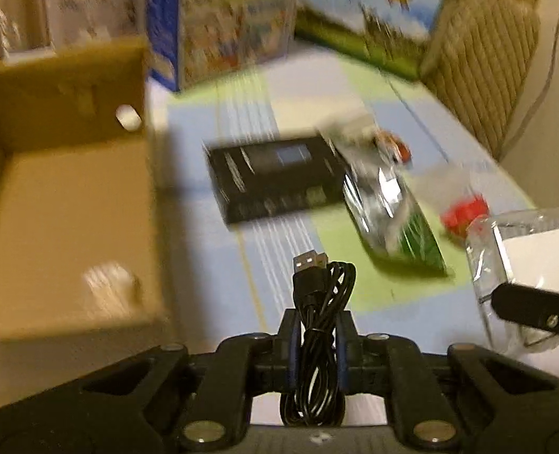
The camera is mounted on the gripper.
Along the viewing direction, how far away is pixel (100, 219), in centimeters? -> Approximately 36.7 centimeters.
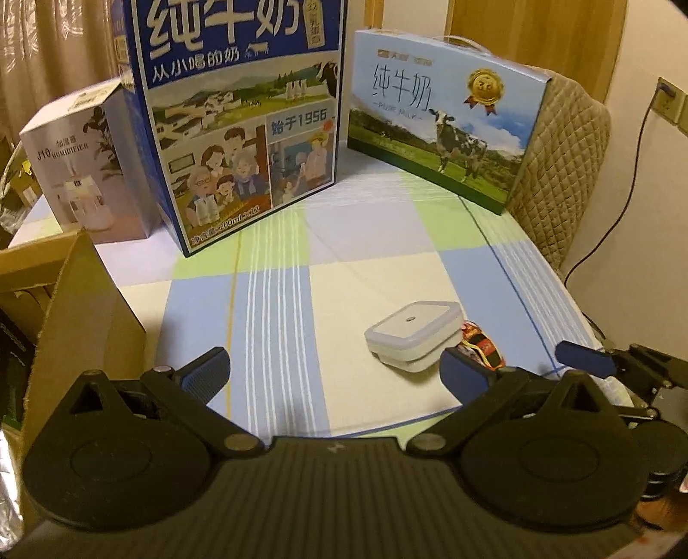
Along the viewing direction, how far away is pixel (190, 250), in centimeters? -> Approximately 32.5 centimeters.
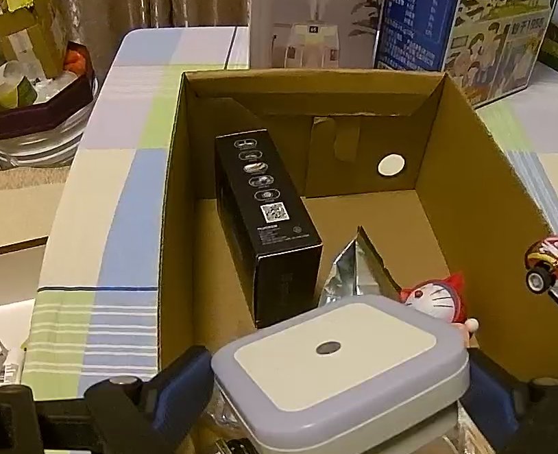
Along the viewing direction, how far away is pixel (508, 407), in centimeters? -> Approximately 10.2 centimeters.
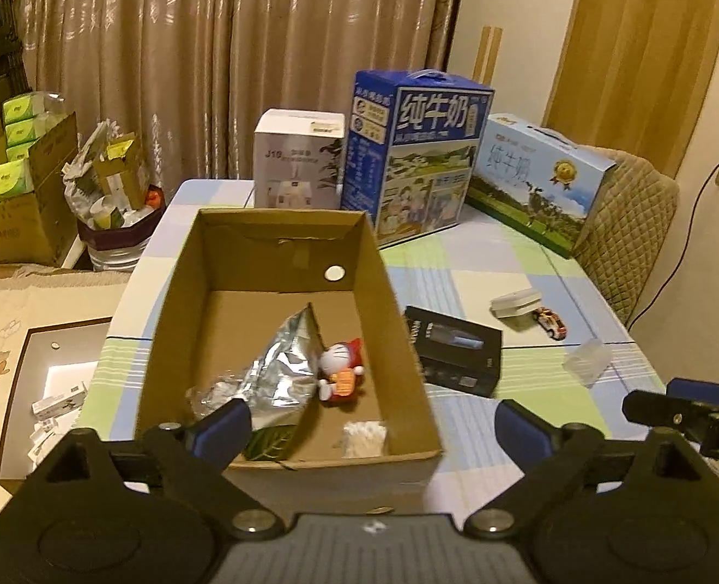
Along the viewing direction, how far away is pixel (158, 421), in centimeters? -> Approximately 28.5 centimeters.
